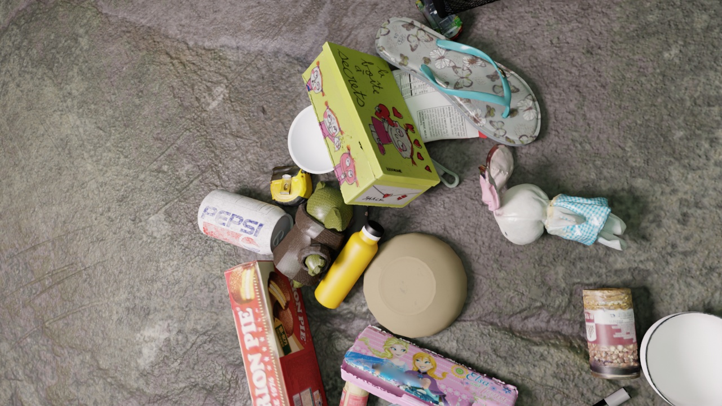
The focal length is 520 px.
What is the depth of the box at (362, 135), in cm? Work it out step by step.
Endpoints: (326, 43), (399, 207)
True size ≈ 24.9 cm
Apparent size = sqrt((399 - 326)^2 + (207 - 43)^2) = 180 px
Depth = focal length * true size / apparent size = 520 * 24.9 / 180 = 71.9 cm
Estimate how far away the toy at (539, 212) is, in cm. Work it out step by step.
Endpoints: (479, 167), (626, 246)
True size ≈ 21.8 cm
Apparent size = sqrt((626 - 479)^2 + (246 - 167)^2) = 167 px
Depth = focal length * true size / apparent size = 520 * 21.8 / 167 = 67.9 cm
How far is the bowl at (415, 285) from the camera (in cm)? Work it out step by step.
Endpoints: (415, 232), (415, 337)
True size ≈ 14.9 cm
Apparent size = 337 - 232 = 105 px
Depth = focal length * true size / apparent size = 520 * 14.9 / 105 = 73.8 cm
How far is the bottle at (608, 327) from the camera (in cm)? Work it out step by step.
Endpoints: (606, 288), (616, 378)
True size ≈ 11.3 cm
Apparent size = sqrt((616 - 606)^2 + (378 - 288)^2) = 91 px
Depth = focal length * true size / apparent size = 520 * 11.3 / 91 = 64.6 cm
